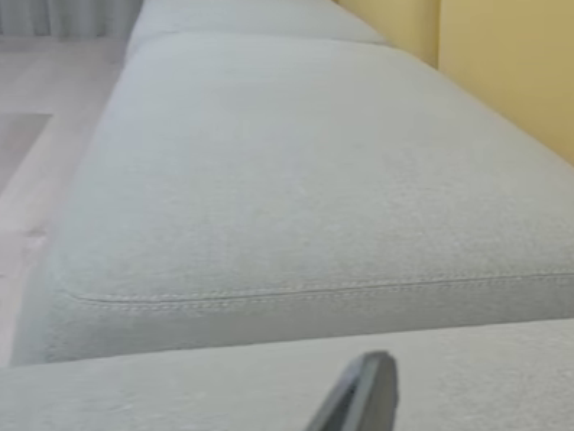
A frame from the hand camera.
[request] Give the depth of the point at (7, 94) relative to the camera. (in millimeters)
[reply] That's 2598 millimeters.
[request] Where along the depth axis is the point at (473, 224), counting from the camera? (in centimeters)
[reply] I'd estimate 60.7 centimeters.
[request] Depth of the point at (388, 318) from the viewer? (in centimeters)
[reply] 54.5 centimeters.
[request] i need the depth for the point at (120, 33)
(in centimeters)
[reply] The point at (120, 33) sits about 369.4 centimeters away.
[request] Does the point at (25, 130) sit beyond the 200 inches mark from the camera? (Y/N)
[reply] N
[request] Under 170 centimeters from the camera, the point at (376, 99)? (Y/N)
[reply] Y
